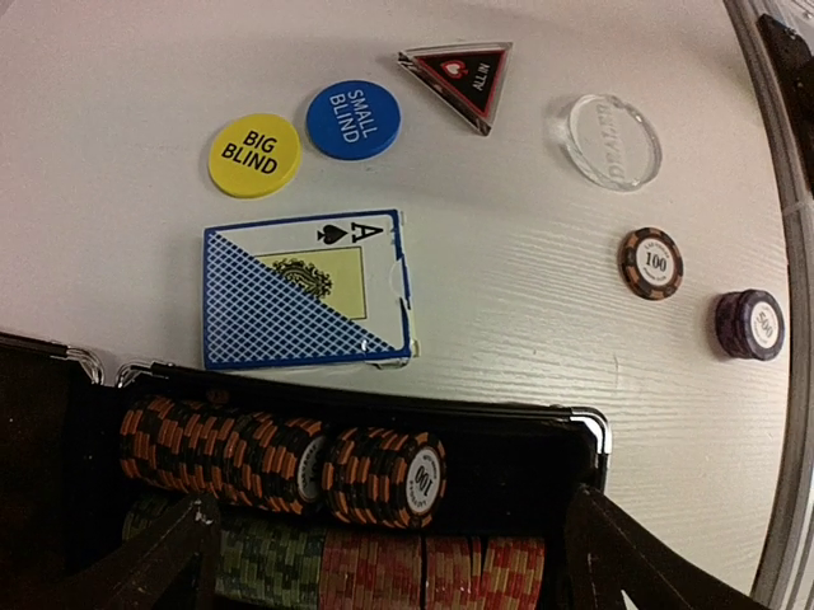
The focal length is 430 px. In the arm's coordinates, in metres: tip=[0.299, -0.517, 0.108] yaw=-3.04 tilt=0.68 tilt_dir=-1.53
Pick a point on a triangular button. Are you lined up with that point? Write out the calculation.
Triangular button: at (464, 73)
Going straight down, the gripper lands at: (387, 480)
Gap right in the picture ≈ 0.045 m
Gap up in the picture ≈ 0.204 m
Picture right, in the arm's axes = (cos(yaw), sin(yaw)) = (cos(-3.04), sin(-3.04)) = (-0.995, -0.101)
Picture up, in the arm's axes = (-sin(yaw), cos(yaw)) = (0.101, -0.995)
Move = gap right · picture right + gap up · picture up = 0.045 · (-0.995, -0.101) + 0.204 · (0.101, -0.995) = (-0.024, -0.208) m
Goal = tip + move = (0.299, -0.517) + (-0.024, -0.208) = (0.275, -0.725) m
Distance to move = √((-0.024)² + (-0.208)²) = 0.209 m
Lined up (within 0.02 m)? 0.209 ≥ 0.02, so no
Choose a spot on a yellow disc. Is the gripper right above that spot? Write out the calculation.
Yellow disc: at (256, 155)
Going straight down, the gripper lands at: (387, 480)
Gap right in the picture ≈ -0.067 m
Gap up in the picture ≈ 0.150 m
Picture right, in the arm's axes = (cos(yaw), sin(yaw)) = (cos(-3.04), sin(-3.04)) = (-0.995, -0.101)
Picture up, in the arm's axes = (-sin(yaw), cos(yaw)) = (0.101, -0.995)
Move = gap right · picture right + gap up · picture up = -0.067 · (-0.995, -0.101) + 0.150 · (0.101, -0.995) = (0.082, -0.142) m
Goal = tip + move = (0.299, -0.517) + (0.082, -0.142) = (0.381, -0.659) m
Distance to move = √(0.082² + (-0.142)²) = 0.164 m
Lined up (within 0.02 m)? 0.164 ≥ 0.02, so no
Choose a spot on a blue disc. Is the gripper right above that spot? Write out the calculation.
Blue disc: at (354, 117)
Going straight down, the gripper lands at: (387, 480)
Gap right in the picture ≈ -0.017 m
Gap up in the picture ≈ 0.172 m
Picture right, in the arm's axes = (cos(yaw), sin(yaw)) = (cos(-3.04), sin(-3.04)) = (-0.995, -0.101)
Picture up, in the arm's axes = (-sin(yaw), cos(yaw)) = (0.101, -0.995)
Move = gap right · picture right + gap up · picture up = -0.017 · (-0.995, -0.101) + 0.172 · (0.101, -0.995) = (0.034, -0.169) m
Goal = tip + move = (0.299, -0.517) + (0.034, -0.169) = (0.333, -0.686) m
Distance to move = √(0.034² + (-0.169)²) = 0.172 m
Lined up (within 0.02 m)? 0.172 ≥ 0.02, so no
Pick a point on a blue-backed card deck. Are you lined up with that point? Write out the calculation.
Blue-backed card deck: at (307, 291)
Going straight down, the gripper lands at: (387, 480)
Gap right in the picture ≈ -0.033 m
Gap up in the picture ≈ 0.074 m
Picture right, in the arm's axes = (cos(yaw), sin(yaw)) = (cos(-3.04), sin(-3.04)) = (-0.995, -0.101)
Picture up, in the arm's axes = (-sin(yaw), cos(yaw)) = (0.101, -0.995)
Move = gap right · picture right + gap up · picture up = -0.033 · (-0.995, -0.101) + 0.074 · (0.101, -0.995) = (0.040, -0.070) m
Goal = tip + move = (0.299, -0.517) + (0.040, -0.070) = (0.339, -0.587) m
Distance to move = √(0.040² + (-0.070)²) = 0.081 m
Lined up (within 0.02 m)? 0.081 ≥ 0.02, so no
